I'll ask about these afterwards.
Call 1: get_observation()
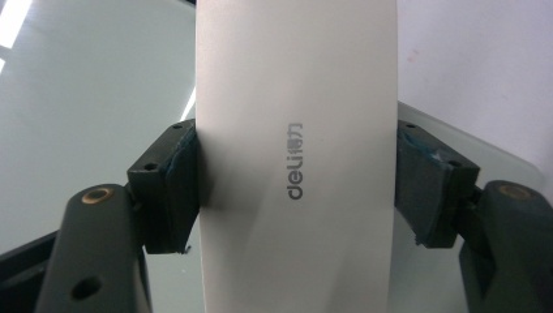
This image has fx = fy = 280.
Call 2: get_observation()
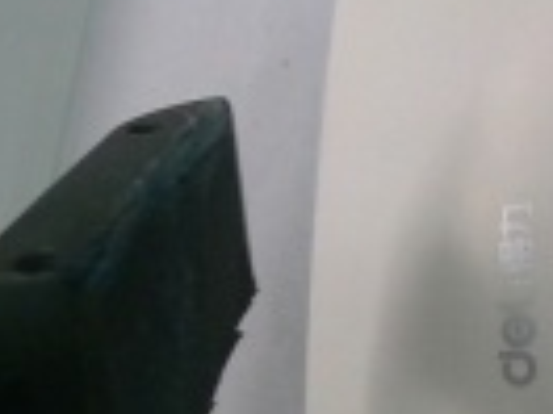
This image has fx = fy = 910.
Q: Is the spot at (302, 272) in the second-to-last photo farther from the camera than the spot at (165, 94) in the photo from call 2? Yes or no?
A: no
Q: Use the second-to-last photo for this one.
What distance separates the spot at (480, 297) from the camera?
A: about 5.6 cm
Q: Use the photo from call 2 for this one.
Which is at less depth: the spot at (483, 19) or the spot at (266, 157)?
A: the spot at (483, 19)
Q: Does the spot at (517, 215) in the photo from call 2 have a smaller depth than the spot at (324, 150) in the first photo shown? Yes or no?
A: no
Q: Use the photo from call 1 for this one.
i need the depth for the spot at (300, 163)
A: about 9.0 cm
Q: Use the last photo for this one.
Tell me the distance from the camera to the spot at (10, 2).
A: about 19.5 cm
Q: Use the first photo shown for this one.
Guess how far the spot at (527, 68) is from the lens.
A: about 15.1 cm
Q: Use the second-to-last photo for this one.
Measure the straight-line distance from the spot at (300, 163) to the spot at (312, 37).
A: about 3.9 cm
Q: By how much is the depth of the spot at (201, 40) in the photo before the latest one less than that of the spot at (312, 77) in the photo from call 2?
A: 8.3 cm
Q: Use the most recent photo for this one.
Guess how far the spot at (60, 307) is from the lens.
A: about 7.5 cm
